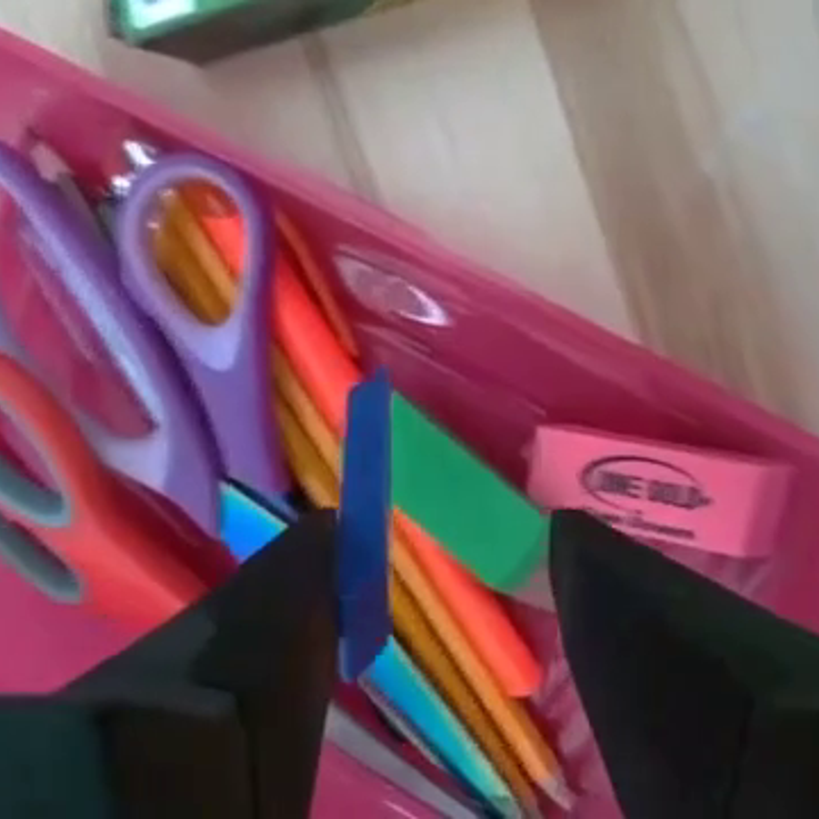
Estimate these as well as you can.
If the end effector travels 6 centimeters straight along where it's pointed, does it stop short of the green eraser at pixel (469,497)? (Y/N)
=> N.
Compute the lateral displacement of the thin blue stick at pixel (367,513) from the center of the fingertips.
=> Taken left-right from the claw, the thin blue stick at pixel (367,513) is located 1.2 centimeters to the left.
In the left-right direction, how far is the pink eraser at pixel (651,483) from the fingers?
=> The off-center distance of the pink eraser at pixel (651,483) from the gripper centerline is 4.4 centimeters to the right.
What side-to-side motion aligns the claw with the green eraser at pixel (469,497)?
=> I need to move sideways to line up with the green eraser at pixel (469,497), and the move is 0.8 centimeters to the right.
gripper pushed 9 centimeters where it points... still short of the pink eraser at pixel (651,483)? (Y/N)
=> N.
